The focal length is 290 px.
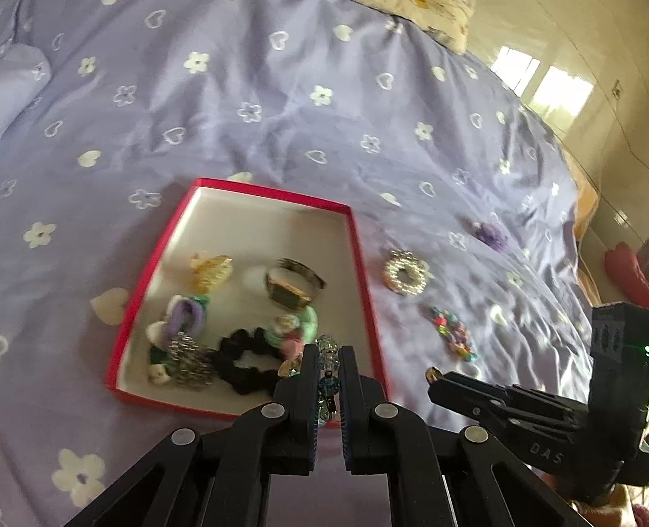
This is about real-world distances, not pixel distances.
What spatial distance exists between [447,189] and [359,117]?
248 millimetres

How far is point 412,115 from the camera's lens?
56.5cm

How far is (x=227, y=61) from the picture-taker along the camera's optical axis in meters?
0.403

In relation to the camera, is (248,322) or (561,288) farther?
(561,288)

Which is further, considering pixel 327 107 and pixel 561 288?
pixel 561 288

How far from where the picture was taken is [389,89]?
532mm

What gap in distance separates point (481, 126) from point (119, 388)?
79.9 centimetres

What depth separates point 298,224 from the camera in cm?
37.5

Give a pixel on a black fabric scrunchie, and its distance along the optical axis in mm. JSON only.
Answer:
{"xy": [245, 360], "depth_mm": 218}

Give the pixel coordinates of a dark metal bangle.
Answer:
(294,283)

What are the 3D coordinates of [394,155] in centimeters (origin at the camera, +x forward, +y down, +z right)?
(57.4, -22.7, 14.4)

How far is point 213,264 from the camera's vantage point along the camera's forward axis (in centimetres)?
26.0

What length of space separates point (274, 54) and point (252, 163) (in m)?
0.216

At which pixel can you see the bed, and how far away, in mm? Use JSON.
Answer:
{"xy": [265, 91], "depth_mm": 453}

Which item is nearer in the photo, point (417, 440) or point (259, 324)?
point (417, 440)

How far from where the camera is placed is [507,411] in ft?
0.425

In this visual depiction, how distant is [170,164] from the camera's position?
0.363 m

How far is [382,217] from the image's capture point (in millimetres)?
440

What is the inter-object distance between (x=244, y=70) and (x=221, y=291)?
0.402 meters

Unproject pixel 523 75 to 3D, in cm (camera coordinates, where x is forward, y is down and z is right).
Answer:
(169.6, -166.2, 169.5)
